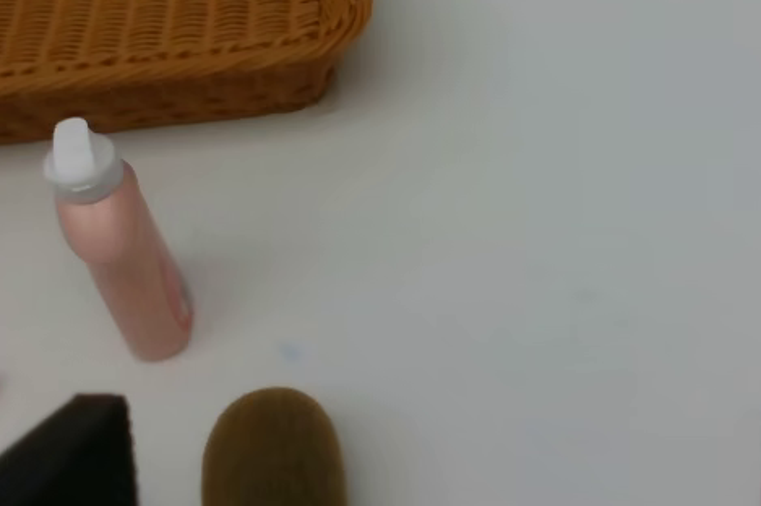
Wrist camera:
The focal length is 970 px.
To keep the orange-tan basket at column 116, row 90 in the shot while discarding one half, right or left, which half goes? Right
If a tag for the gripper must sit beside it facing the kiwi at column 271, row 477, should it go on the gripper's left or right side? Left
